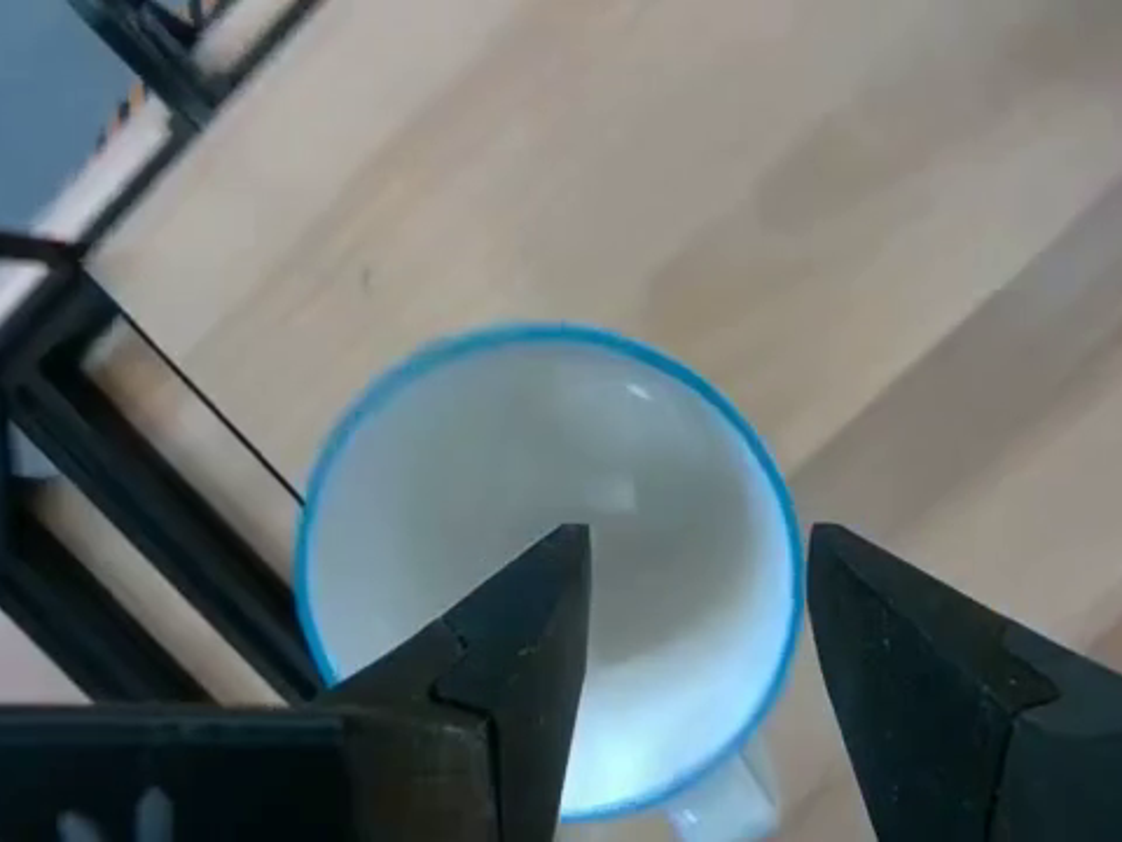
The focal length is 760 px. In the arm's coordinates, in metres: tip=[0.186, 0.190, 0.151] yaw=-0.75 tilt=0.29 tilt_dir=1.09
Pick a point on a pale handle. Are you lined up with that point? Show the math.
Pale handle: at (732, 805)
Going straight down, the gripper lands at: (708, 465)
Error right in the image ≈ 0.010 m
Error up in the image ≈ -0.134 m
Image right, in the arm's axes = (cos(yaw), sin(yaw)) = (cos(-0.75), sin(-0.75)) = (0.732, -0.682)
Image up, in the arm's axes = (-sin(yaw), cos(yaw)) = (0.682, 0.732)
Move = error right · image right + error up · image up = 0.010 · (0.732, -0.682) + (-0.134) · (0.682, 0.732) = (-0.084, -0.105) m
Target = tip + move = (0.186, 0.190) + (-0.084, -0.105) = (0.102, 0.085) m
Distance to move = √((-0.084)² + (-0.105)²) = 0.134 m
Lined up (within 0.02 m)? 0.134 ≥ 0.02, so no
